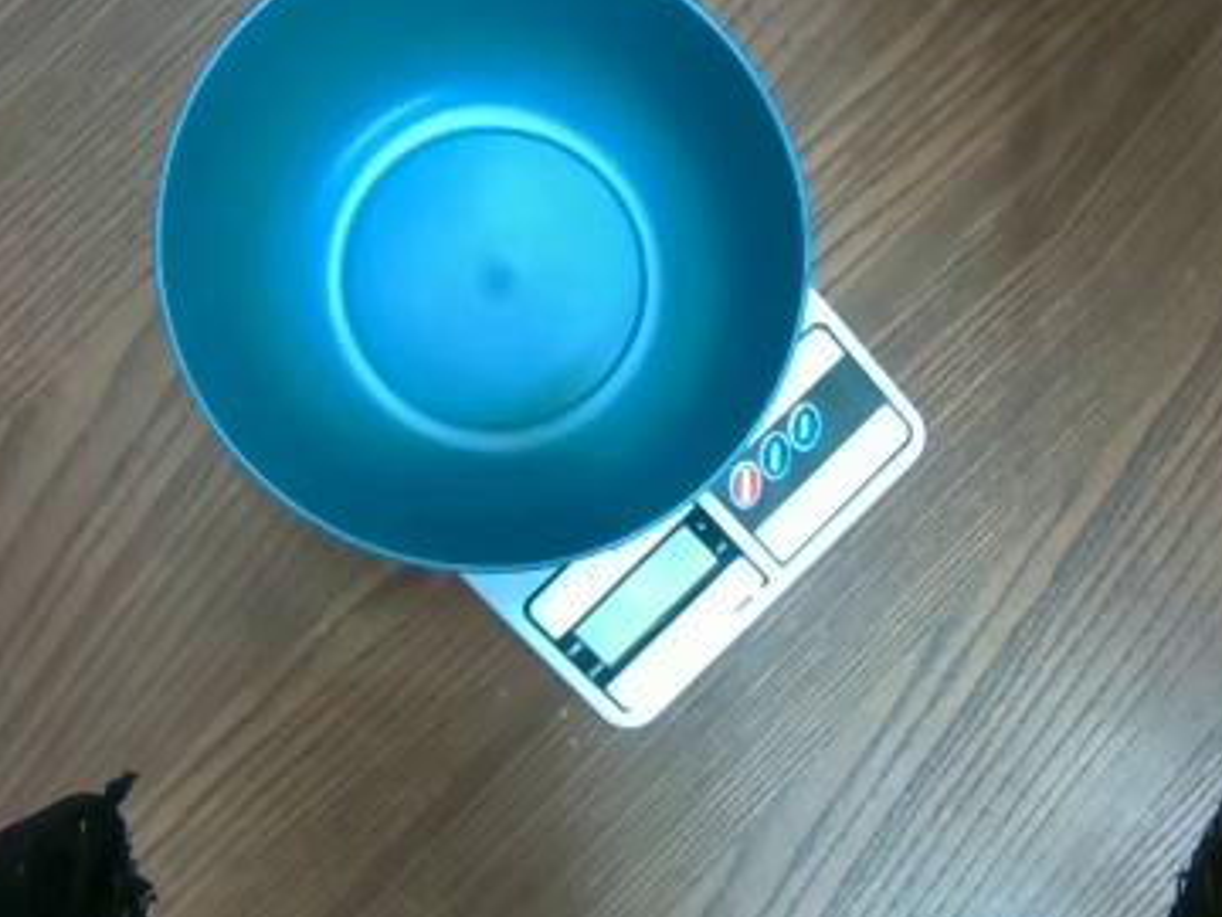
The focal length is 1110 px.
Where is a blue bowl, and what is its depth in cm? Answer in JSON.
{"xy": [483, 215], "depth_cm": 34.3}
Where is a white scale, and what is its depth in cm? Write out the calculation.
Pixel: (626, 616)
Edge pixels: (546, 659), (885, 376)
Size in pixels = sqrt((885 - 546)^2 + (659 - 376)^2) = 442 px
Real size: about 15.2 cm
Depth = focal length * real size / size in pixels = 1110 * 15.2 / 442 = 38.2 cm
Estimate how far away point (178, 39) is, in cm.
36.7
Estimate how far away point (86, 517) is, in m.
0.367
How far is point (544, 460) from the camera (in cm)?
34.0
